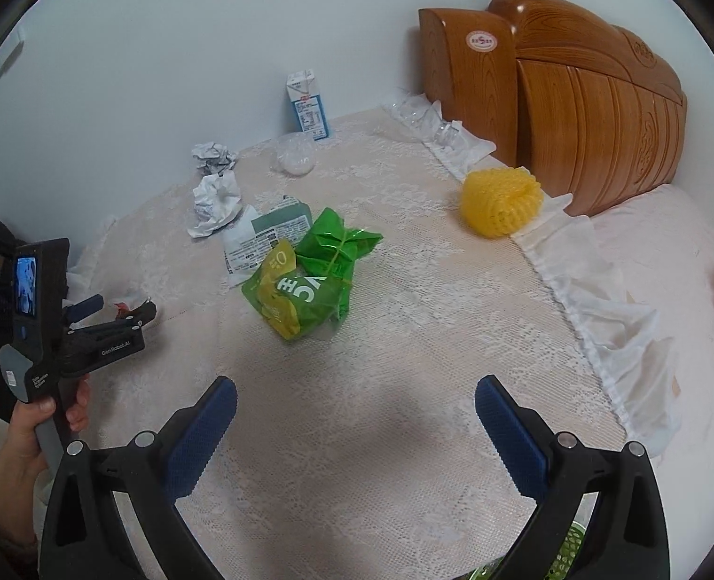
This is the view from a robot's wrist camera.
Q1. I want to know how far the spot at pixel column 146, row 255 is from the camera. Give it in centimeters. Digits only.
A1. 32.7

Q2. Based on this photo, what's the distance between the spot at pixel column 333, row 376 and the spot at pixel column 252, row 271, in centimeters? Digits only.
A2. 12.8

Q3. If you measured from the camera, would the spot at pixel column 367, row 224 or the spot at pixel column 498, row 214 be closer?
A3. spot at pixel column 498, row 214

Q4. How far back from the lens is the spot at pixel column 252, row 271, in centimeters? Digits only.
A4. 26.2

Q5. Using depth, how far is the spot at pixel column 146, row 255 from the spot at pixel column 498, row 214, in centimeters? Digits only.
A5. 42.7

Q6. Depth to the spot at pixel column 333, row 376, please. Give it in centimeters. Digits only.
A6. 20.6

